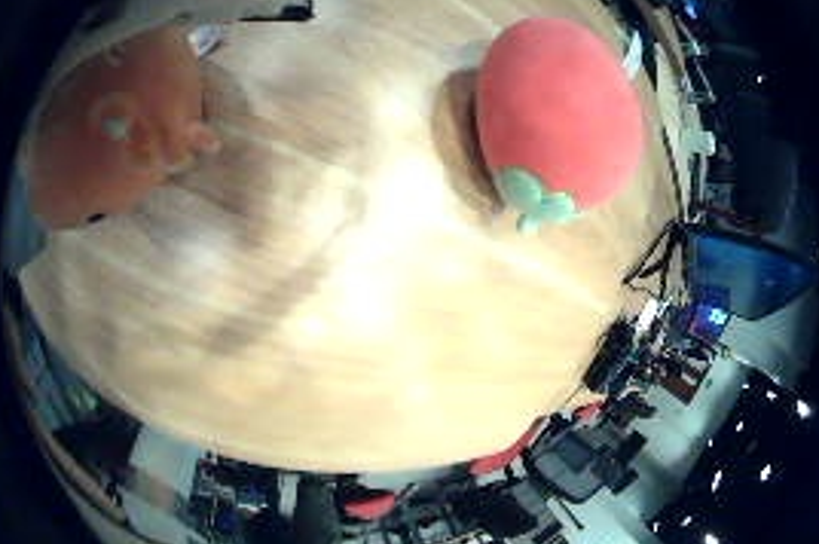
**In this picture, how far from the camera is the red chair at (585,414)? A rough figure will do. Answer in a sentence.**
The red chair at (585,414) appears at a camera distance of 139 cm.

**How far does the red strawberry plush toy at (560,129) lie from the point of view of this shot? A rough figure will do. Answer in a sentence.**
From where the picture was taken, the red strawberry plush toy at (560,129) is about 9 cm away.

